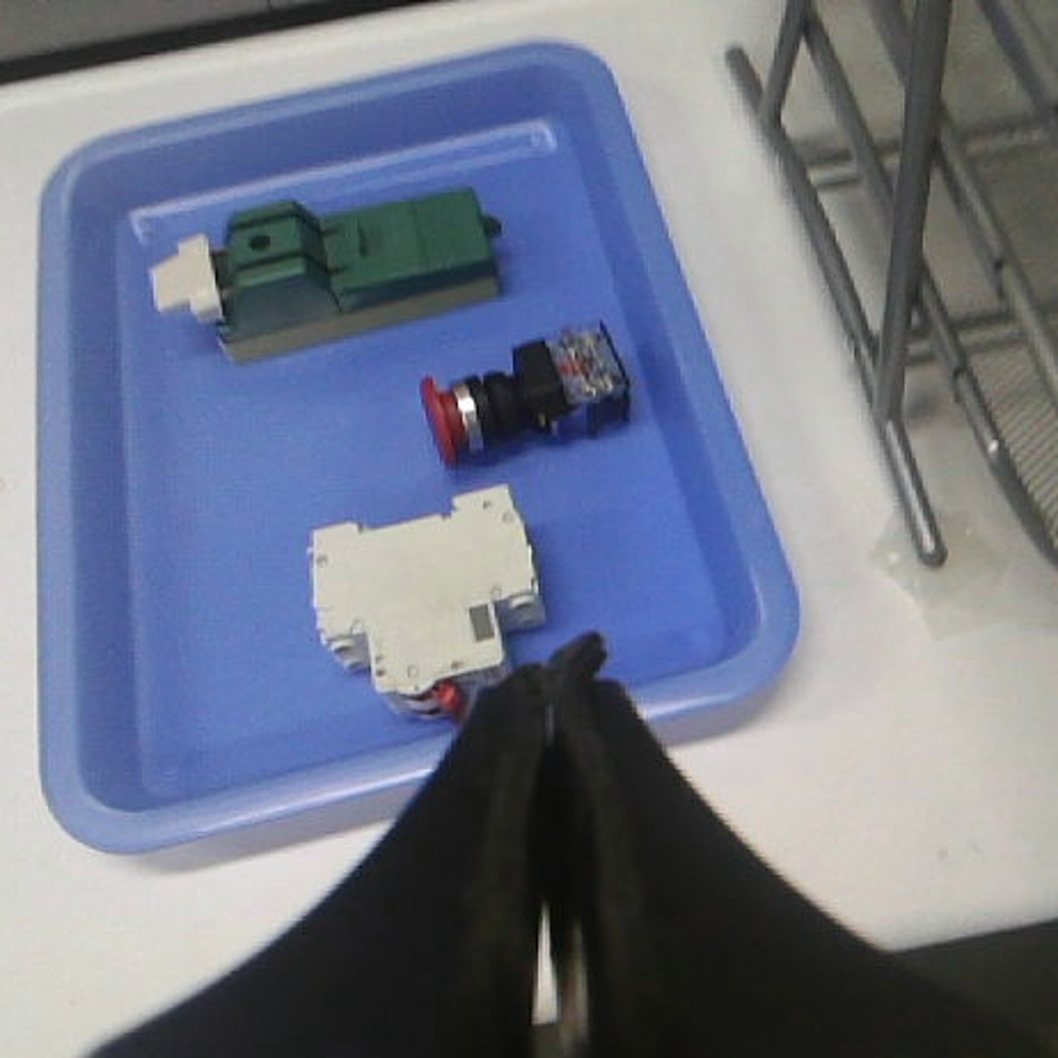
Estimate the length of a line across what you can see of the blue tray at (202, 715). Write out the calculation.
True size: about 25.8 cm
Edge pixels: (40, 513), (710, 360)
Size in pixels = sqrt((710 - 40)^2 + (513 - 360)^2) = 687 px
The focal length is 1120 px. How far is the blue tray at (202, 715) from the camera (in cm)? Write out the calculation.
Distance = focal length * true size / size in pixels = 1120 * 25.8 / 687 = 42.1 cm
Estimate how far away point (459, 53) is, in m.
0.551
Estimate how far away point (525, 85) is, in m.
0.510
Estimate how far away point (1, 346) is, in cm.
49.8
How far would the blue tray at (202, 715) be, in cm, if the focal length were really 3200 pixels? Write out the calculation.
Distance = focal length * true size / size in pixels = 3200 * 25.8 / 687 = 120.2 cm
